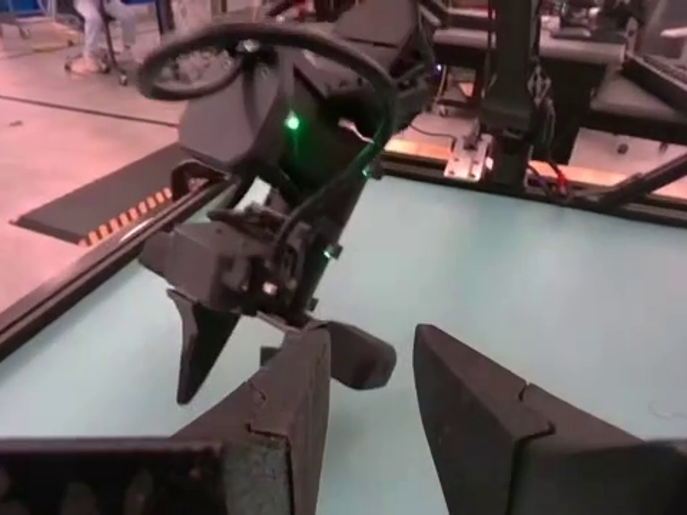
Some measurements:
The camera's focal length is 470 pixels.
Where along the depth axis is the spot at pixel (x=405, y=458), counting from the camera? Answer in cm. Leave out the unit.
31
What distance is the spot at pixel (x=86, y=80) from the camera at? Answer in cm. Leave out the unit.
406
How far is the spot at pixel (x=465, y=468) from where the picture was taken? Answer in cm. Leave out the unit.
8
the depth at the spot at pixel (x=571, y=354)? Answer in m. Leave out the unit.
0.40
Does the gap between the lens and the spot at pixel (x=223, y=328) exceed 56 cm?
no
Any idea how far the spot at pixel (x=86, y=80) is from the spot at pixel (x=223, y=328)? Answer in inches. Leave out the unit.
183
